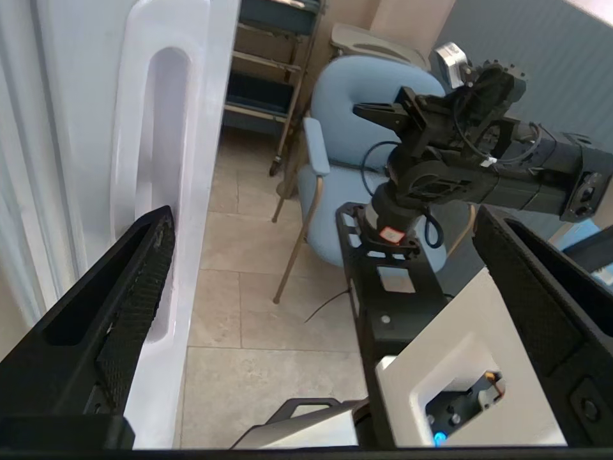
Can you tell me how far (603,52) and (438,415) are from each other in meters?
1.150

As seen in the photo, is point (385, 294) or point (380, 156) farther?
point (380, 156)

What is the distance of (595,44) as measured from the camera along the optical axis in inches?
46.21

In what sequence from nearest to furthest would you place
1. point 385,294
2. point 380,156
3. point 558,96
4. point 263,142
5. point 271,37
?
point 385,294, point 558,96, point 380,156, point 271,37, point 263,142

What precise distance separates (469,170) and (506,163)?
0.173 feet

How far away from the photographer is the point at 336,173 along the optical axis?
1496mm

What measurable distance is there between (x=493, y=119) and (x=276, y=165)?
5.022ft

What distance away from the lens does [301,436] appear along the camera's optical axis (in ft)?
2.955

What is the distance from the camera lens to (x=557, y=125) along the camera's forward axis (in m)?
1.246

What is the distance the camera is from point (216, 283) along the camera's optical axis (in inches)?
58.50

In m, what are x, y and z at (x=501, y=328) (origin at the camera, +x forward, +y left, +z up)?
(0.341, -0.159, -0.080)

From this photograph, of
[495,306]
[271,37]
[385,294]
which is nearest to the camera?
[495,306]

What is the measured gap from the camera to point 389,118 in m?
0.542

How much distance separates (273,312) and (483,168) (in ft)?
3.428

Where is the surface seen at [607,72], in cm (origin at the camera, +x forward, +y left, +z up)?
(113.3, -80.6, 42.3)

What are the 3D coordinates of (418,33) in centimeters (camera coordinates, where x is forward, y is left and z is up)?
(189.0, -50.5, 89.3)

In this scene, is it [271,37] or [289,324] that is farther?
[271,37]

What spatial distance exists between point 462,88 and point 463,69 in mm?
36

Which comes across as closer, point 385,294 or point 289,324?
point 385,294

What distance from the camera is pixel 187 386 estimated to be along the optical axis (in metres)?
1.199

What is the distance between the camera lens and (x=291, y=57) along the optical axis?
1.919 m

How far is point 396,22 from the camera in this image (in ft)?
6.138

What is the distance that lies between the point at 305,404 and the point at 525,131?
32.50 inches
